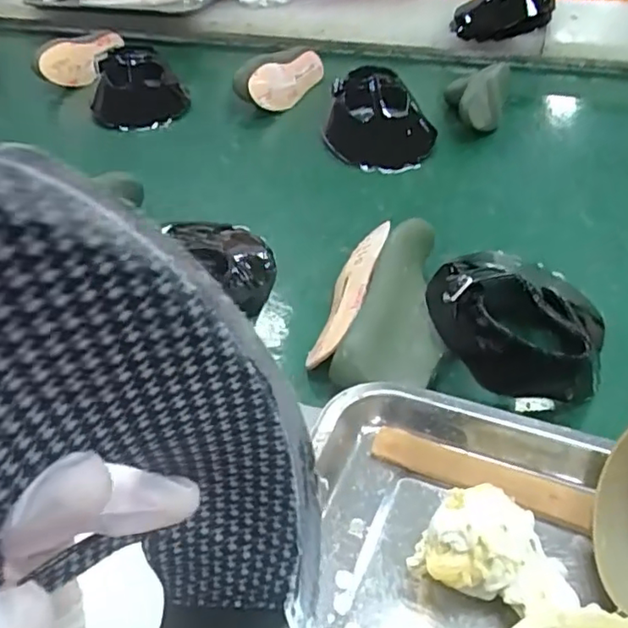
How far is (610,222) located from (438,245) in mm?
178

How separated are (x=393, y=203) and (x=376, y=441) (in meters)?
0.37

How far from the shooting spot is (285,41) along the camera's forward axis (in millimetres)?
1067

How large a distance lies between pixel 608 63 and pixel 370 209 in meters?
0.54

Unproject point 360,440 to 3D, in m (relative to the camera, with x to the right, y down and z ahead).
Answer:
(0.028, 0.076, 0.373)

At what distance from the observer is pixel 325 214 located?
67.5 cm

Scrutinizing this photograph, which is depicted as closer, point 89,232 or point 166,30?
point 89,232

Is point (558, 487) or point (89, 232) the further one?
point (558, 487)

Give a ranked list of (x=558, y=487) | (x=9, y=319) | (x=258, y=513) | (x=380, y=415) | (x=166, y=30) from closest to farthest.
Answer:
(x=9, y=319), (x=258, y=513), (x=558, y=487), (x=380, y=415), (x=166, y=30)

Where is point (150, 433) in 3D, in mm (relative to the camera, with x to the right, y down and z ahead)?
(-38, 28, 143)

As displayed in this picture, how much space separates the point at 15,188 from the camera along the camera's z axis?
8.9 cm

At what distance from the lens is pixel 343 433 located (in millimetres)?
372

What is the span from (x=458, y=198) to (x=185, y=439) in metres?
0.59

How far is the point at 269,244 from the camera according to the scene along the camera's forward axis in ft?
2.13

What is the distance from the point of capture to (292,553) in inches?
6.98

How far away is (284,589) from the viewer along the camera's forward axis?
0.585 feet

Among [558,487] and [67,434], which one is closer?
[67,434]

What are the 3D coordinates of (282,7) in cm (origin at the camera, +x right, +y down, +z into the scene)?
(-5.6, -53.7, 108.1)

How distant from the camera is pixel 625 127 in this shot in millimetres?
739

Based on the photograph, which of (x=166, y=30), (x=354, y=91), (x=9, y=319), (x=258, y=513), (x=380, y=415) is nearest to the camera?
(x=9, y=319)

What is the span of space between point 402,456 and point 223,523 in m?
0.20

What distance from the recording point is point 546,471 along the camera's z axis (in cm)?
35.6

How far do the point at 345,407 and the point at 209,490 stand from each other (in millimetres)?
211
